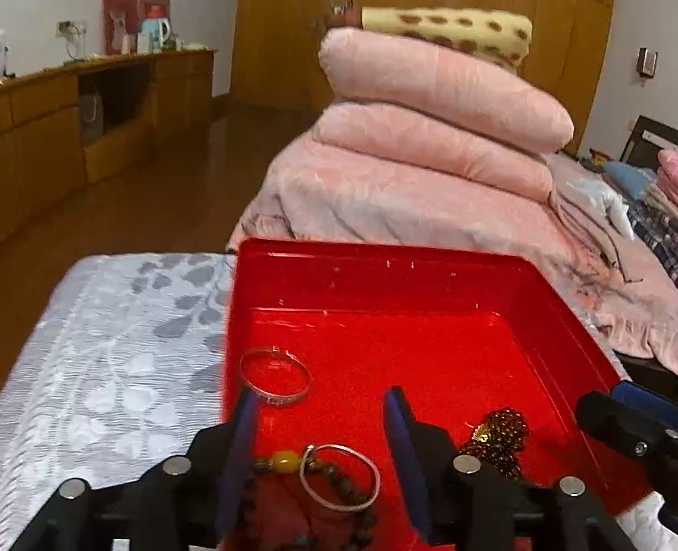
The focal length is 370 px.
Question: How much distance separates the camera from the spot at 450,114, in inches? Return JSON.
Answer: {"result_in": 30.2}

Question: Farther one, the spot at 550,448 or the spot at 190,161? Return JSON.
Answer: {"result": "spot at 190,161"}

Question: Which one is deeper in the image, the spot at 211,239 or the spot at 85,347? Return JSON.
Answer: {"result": "spot at 211,239"}

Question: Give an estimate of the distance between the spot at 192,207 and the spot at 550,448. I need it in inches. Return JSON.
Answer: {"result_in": 59.9}

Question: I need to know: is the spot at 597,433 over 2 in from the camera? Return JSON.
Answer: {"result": true}

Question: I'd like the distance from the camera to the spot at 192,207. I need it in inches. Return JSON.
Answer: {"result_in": 57.2}

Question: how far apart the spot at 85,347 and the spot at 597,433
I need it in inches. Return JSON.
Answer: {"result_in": 12.3}

